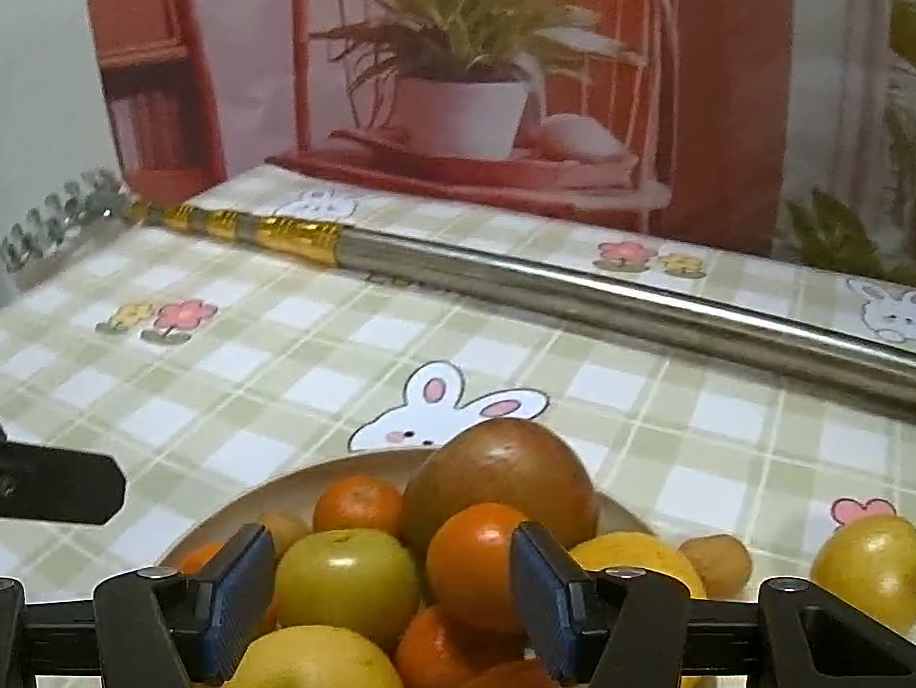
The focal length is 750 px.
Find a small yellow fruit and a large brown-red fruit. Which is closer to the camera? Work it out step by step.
Small yellow fruit: at (872, 570), depth ~ 20.9 cm
Large brown-red fruit: at (497, 475), depth ~ 24.7 cm
Depths: 20.9 < 24.7
Closer to the camera: small yellow fruit
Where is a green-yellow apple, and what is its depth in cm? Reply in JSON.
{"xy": [345, 580], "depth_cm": 22.7}
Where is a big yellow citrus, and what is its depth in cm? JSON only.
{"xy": [313, 685], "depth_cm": 18.3}
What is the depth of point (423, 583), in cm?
24.3
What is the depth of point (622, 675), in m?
0.070
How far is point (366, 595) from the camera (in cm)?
22.6
